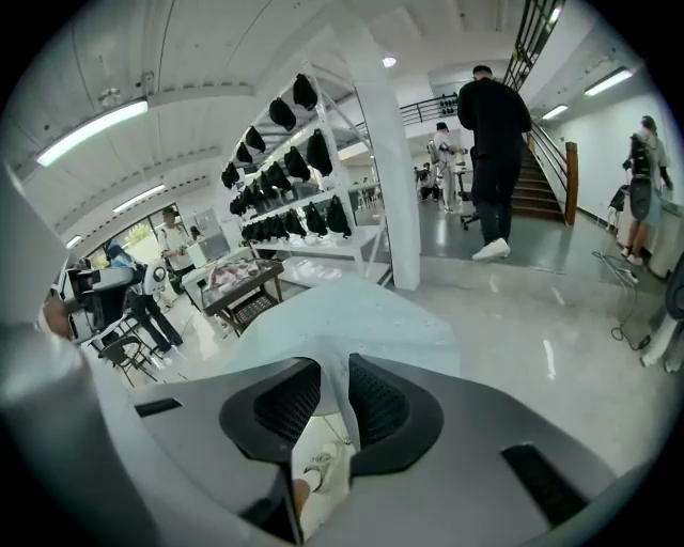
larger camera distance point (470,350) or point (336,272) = point (336,272)
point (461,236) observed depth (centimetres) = 155
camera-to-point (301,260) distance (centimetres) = 261
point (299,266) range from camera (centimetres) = 238
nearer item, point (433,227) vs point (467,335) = point (467,335)
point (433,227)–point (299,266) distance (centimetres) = 199
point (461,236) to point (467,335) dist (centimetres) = 116
